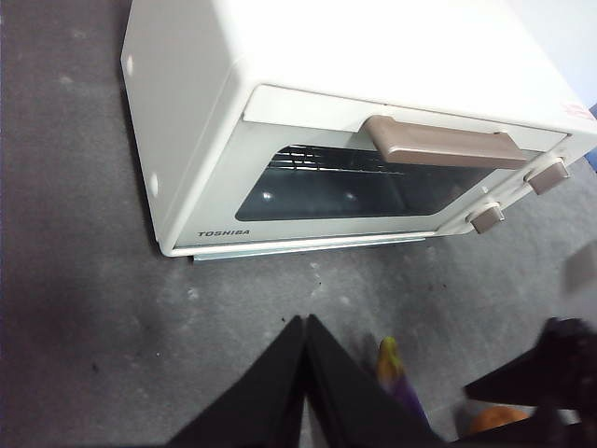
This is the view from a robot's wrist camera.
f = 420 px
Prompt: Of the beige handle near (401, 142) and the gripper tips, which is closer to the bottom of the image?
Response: The gripper tips.

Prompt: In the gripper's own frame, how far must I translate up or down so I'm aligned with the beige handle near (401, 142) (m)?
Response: 0.032 meters up.

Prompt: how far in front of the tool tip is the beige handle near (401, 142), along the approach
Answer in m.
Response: 0.129 meters.

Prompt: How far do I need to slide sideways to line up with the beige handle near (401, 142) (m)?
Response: 0.052 meters right.

